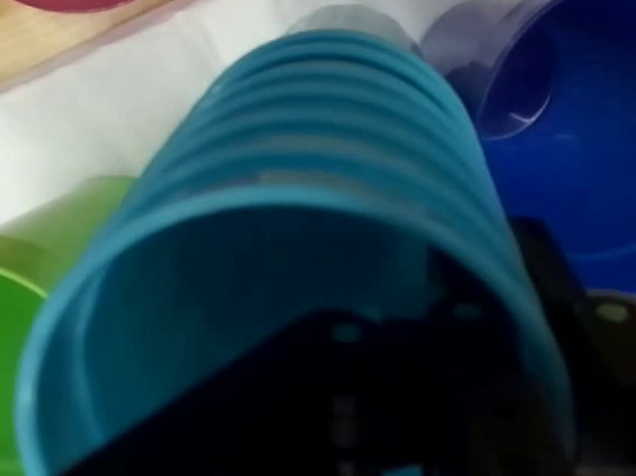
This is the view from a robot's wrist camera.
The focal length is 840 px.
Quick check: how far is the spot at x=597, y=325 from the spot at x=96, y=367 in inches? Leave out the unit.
3.6
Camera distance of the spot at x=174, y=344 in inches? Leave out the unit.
7.3
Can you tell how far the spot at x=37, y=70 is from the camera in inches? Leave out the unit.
15.1
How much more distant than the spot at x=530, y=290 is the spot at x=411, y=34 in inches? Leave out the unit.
9.3
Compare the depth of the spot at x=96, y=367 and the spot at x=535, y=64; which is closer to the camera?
spot at x=96, y=367
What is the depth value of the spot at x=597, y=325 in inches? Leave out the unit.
4.9
